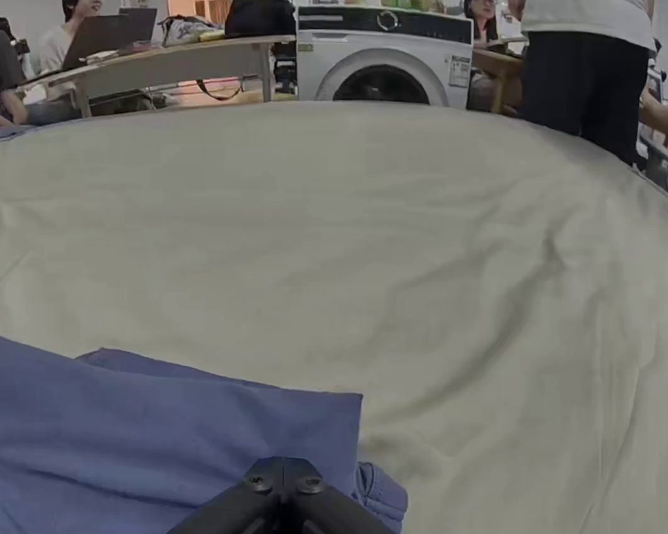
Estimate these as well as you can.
The photo places the surface at (505,78) at a depth of 107.4 cm.
In camera coordinates, the surface at (587,351) has a depth of 19.2 cm.
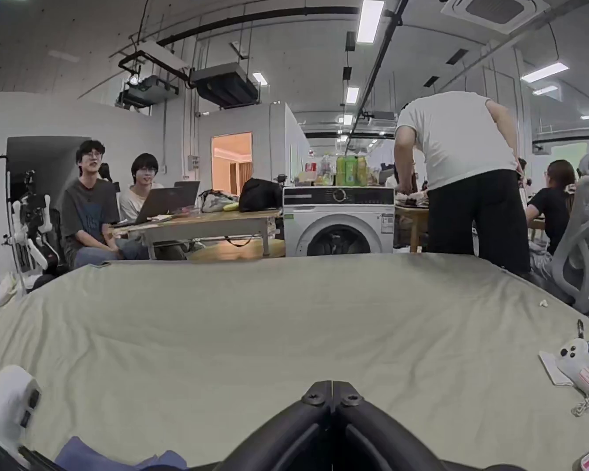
The photo places the surface at (138,303) at a depth of 59.4 cm.
In camera coordinates, the surface at (290,441) has a depth of 5.7 cm.
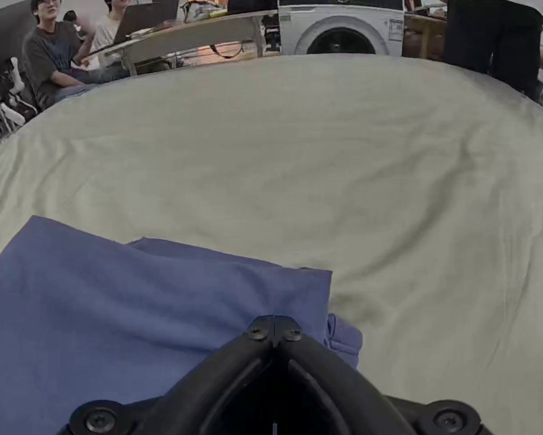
The photo places the surface at (460,261) at a depth of 14.5 cm.
In camera coordinates, the surface at (367,189) has a depth of 20.7 cm.
